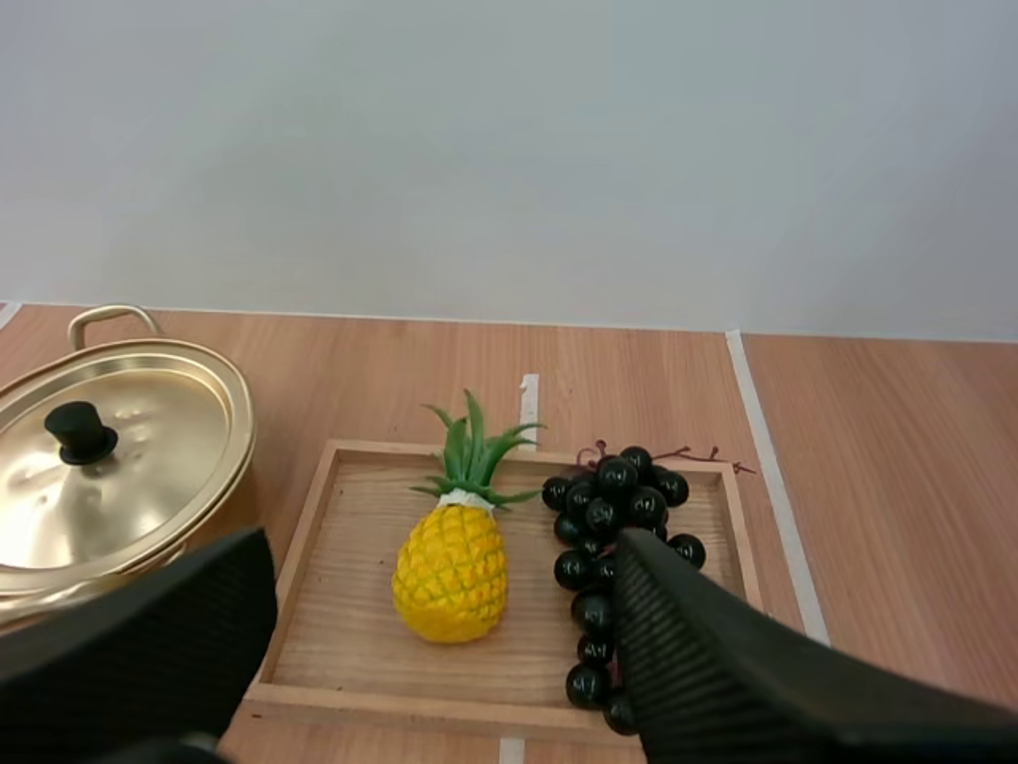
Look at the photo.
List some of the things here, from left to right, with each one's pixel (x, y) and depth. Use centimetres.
1. gold metal pot: [112, 456]; 32.8 cm
2. wooden tray: [339, 648]; 32.6 cm
3. yellow toy pineapple: [450, 581]; 29.2 cm
4. black grape bunch: [592, 505]; 33.4 cm

